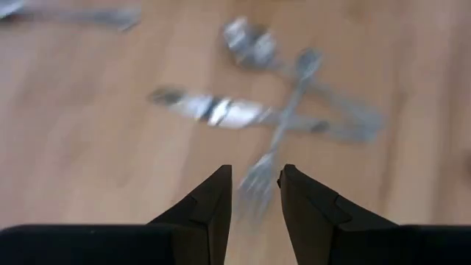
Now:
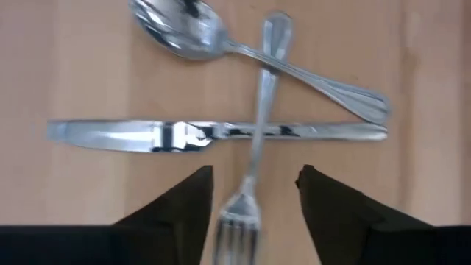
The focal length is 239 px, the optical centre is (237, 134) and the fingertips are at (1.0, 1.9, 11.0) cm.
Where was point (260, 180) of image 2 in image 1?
[277, 156]
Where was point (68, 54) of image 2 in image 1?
[174, 55]
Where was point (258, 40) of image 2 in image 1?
[294, 65]
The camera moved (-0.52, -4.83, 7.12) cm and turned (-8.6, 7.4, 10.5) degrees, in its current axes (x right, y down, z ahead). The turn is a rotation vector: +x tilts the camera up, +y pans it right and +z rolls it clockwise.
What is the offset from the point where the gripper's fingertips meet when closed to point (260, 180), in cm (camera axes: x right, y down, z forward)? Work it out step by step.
In image 1: (277, 156)
Lens distortion: small
With the camera's turn undone = (277, 156) rotated by (8.6, -7.4, -10.5) degrees = (246, 115)
Shift in y = 115 − 180 = -65 px
Pixels from centre = 115 − 134 = -19 px
Depth = (focal length × move down − pixels from centre × move ahead) ÷ shift = (239 × (-4.83) − (-19) × 7.12) ÷ (-65) = (-1154.37 − (-135.28)) ÷ (-65) = -1019.09 ÷ (-65) = 15.7 cm
Right of the camera = (x − centre x) × depth ÷ focal length = (260 − 237) × 15.7 ÷ 239 = 1.5 cm
Down from the camera = (y − centre y) × depth ÷ focal length = (180 − 134) × 15.7 ÷ 239 = 3.0 cm
From the fingertips = (right, down, depth) − fingertips = (1.5, 3.0, 15.7) − (1.0, 1.9, 11.0) = (0.5, 1.1, 4.7) cm
Would the fingertips close on that exact spot? no
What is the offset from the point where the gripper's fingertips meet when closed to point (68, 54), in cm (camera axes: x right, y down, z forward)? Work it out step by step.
In image 1: (174, 55)
Lens distortion: small
With the camera's turn undone = (174, 55) rotated by (8.6, -7.4, -10.5) degrees = (116, 25)
Shift in x = 116 − 68 = 48 px
Pixels from centre = 116 − 237 = -121 px
Depth = (focal length × move right − pixels from centre × move ahead) ÷ shift = (239 × (-0.52) − (-121) × 7.12) ÷ 48 = (-124.28 − (-861.52)) ÷ 48 = 737.24 ÷ 48 = 15.4 cm
Right of the camera = (x − centre x) × depth ÷ focal length = (68 − 237) × 15.4 ÷ 239 = -10.9 cm
Down from the camera = (y − centre y) × depth ÷ focal length = (54 − 134) × 15.4 ÷ 239 = -5.2 cm
From the fingertips = (right, down, depth) − fingertips = (-10.9, -5.2, 15.4) − (1.0, 1.9, 11.0) = (-11.9, -7.1, 4.4) cm
Would the fingertips close on that exact spot? no
